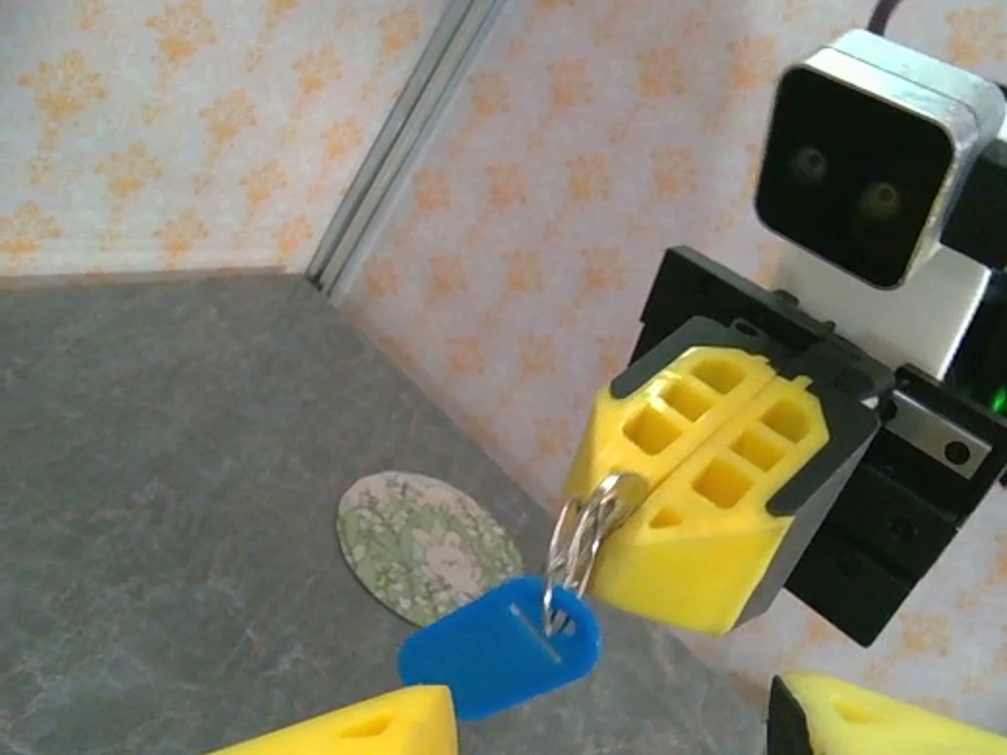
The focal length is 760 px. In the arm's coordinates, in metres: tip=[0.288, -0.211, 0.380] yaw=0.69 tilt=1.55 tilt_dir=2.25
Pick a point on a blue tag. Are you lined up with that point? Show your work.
Blue tag: at (488, 651)
Spot straight below the gripper: below the image
Gap right in the image ≈ -0.007 m
Gap up in the image ≈ 0.031 m
Image right, in the arm's axes = (cos(yaw), sin(yaw)) = (cos(0.69), sin(0.69)) = (0.771, 0.637)
Image up, in the arm's axes = (-sin(yaw), cos(yaw)) = (-0.637, 0.771)
Move = gap right × image right + gap up × image up = -0.007 × (0.771, 0.637) + 0.031 × (-0.637, 0.771) = (-0.025, 0.019) m
New position = tip + move = (0.288, -0.211) + (-0.025, 0.019) = (0.263, -0.192) m
Length of the move = √((-0.025)² + 0.019²) = 0.031 m
Lined up (within 0.02 m)? 0.031 ≥ 0.02, so no
